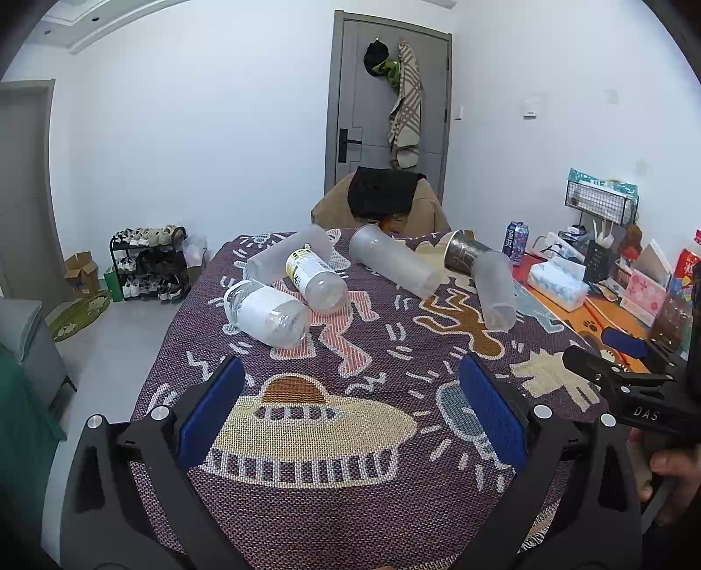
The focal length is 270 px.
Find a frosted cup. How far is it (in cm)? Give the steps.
Location: (371, 248)
Opposite edges: (386, 277), (404, 245)
Apparent size = √((404 − 386)² + (277 − 245)²) = 37 px
Real size ≈ 7.0 cm
Distance from the camera = focal length × real size / apparent size = 270 × 7.0 / 37 = 51.1 cm
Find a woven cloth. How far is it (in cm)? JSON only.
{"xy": [351, 454], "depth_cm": 20.7}
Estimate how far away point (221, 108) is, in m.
1.369
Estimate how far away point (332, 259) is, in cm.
59.5
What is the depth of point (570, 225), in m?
0.832
